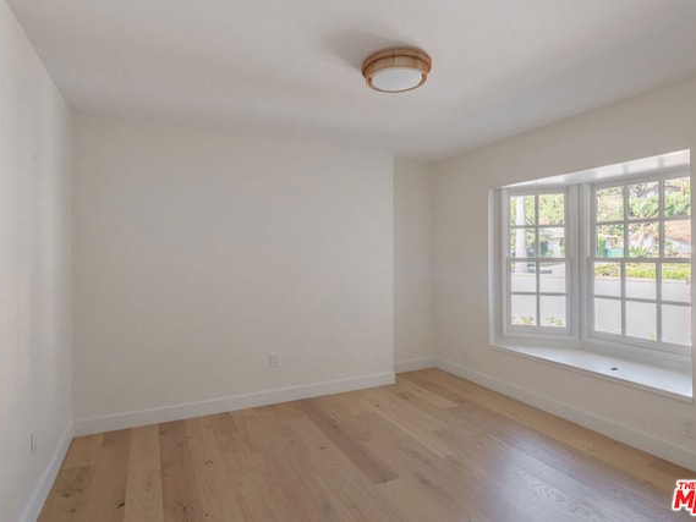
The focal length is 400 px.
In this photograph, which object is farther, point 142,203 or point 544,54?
point 142,203

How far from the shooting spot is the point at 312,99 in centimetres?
288

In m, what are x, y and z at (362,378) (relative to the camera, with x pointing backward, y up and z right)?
(-4.19, -1.22, 0.15)

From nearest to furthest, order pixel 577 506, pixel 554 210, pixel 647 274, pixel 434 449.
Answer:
1. pixel 577 506
2. pixel 434 449
3. pixel 647 274
4. pixel 554 210

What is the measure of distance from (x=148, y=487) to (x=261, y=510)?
29.8 inches

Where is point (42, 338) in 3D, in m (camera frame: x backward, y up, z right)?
(-2.29, -0.45, -1.77)

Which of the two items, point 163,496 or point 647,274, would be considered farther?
point 647,274

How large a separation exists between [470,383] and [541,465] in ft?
5.51

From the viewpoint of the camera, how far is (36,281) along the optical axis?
2.19 meters

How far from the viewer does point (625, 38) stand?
83.3 inches

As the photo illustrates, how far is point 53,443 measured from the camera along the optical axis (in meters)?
2.50

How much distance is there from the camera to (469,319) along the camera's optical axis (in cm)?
444

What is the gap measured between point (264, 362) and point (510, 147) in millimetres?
3105

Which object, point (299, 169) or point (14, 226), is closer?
point (14, 226)

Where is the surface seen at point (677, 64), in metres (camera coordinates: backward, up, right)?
(-2.39, 1.15, 1.93)

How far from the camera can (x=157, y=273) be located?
3300 millimetres

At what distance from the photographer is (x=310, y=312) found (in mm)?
3927

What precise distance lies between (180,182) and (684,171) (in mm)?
3997

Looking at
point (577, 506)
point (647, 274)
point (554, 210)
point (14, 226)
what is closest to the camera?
point (14, 226)

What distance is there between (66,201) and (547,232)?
4.26m

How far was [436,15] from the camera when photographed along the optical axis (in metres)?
1.90

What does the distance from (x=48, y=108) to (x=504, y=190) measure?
389cm

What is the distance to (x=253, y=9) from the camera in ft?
5.98
